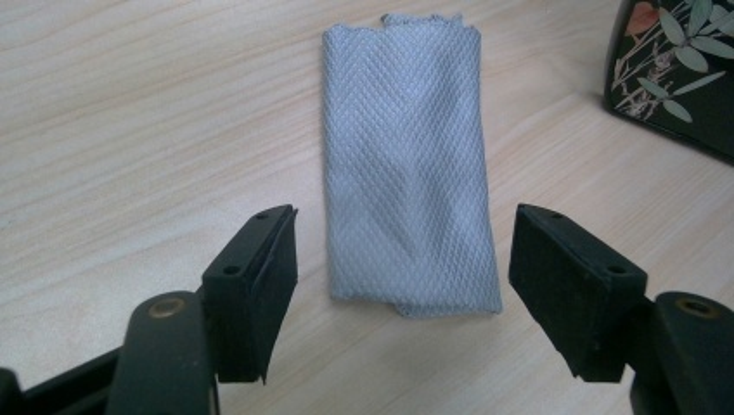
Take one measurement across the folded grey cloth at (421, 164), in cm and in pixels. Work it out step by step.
Physical span ≈ 7.0 cm
Opposite edges: (324, 171), (483, 160)
Span in pixels = √((483 - 324)² + (171 - 160)²) = 159 px
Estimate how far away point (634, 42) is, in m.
0.176
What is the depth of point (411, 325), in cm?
15.2
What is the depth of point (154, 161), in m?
0.150
